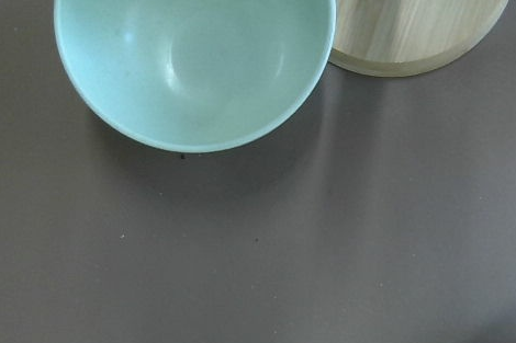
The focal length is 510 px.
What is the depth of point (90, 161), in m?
0.301
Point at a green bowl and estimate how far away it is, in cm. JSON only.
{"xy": [194, 58], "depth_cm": 29.6}
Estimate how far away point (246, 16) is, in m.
0.295
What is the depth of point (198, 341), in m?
0.300
